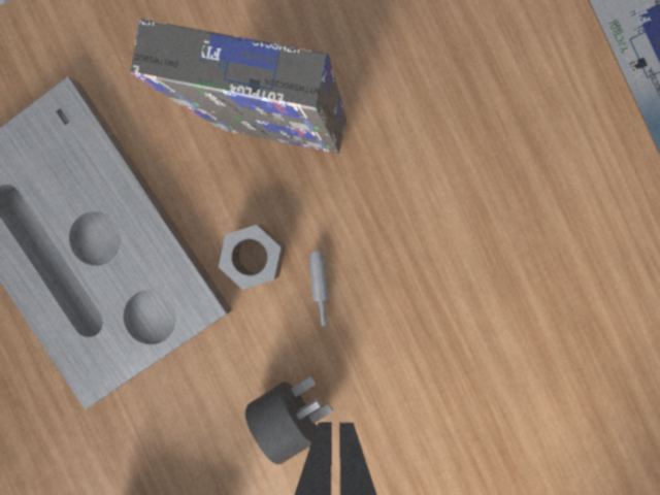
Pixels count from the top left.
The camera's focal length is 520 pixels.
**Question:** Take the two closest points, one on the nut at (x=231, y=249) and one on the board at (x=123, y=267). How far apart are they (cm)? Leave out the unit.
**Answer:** 1.5

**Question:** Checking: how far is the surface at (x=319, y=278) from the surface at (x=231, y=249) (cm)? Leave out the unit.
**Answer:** 6.2

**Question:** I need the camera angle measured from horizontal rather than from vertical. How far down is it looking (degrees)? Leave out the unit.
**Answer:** 84

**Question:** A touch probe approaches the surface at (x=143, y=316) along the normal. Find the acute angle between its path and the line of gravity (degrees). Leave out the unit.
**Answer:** 0

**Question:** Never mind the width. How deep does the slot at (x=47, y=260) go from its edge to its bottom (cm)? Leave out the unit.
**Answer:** 1.4

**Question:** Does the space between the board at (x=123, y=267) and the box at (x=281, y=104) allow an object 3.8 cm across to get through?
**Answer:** Yes

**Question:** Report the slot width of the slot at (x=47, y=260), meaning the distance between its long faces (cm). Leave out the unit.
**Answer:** 2.2

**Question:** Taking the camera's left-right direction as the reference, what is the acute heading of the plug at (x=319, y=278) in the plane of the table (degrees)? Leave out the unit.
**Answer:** 84

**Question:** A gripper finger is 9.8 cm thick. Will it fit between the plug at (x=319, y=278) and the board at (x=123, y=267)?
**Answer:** No

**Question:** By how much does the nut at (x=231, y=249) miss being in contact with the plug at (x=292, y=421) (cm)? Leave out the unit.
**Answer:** 6.8

